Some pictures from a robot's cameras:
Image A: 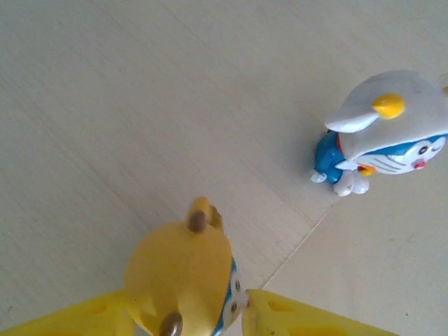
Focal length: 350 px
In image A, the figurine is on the right.
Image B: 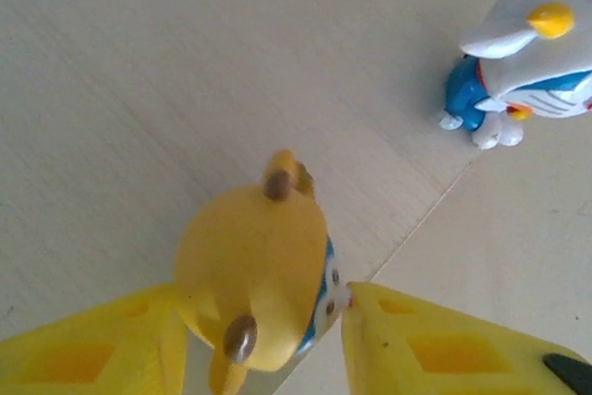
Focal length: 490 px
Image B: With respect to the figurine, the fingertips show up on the left side of the frame.
